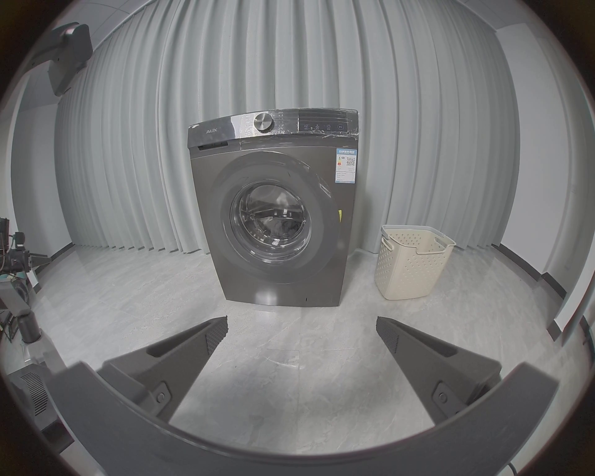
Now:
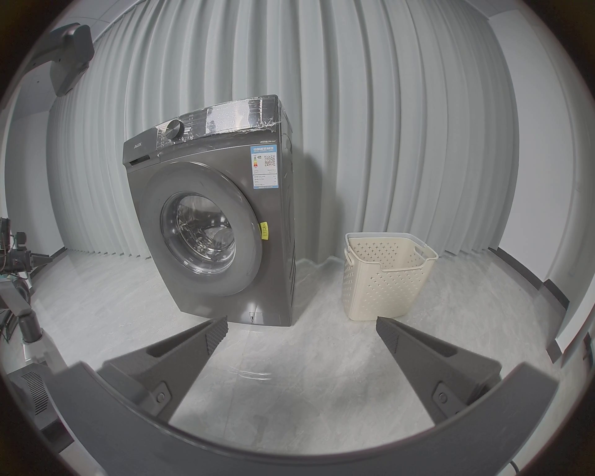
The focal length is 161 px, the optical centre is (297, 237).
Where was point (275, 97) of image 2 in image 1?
[357, 112]
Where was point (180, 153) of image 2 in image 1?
[266, 145]
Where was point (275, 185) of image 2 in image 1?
[352, 181]
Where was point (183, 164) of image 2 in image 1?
[270, 154]
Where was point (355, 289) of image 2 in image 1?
[394, 270]
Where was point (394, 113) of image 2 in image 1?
[417, 124]
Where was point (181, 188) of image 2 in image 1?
[262, 177]
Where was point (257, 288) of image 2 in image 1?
[320, 269]
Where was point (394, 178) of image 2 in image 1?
[415, 180]
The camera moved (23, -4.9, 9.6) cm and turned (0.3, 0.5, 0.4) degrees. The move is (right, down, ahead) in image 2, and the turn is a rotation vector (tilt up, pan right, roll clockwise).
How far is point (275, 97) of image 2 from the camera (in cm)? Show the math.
In image 1: (357, 112)
Lens distortion: too large to triangulate
Depth ≈ 30.9 cm
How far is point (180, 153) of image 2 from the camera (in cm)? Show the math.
In image 1: (266, 145)
Lens distortion: too large to triangulate
Depth ≈ 36.0 cm
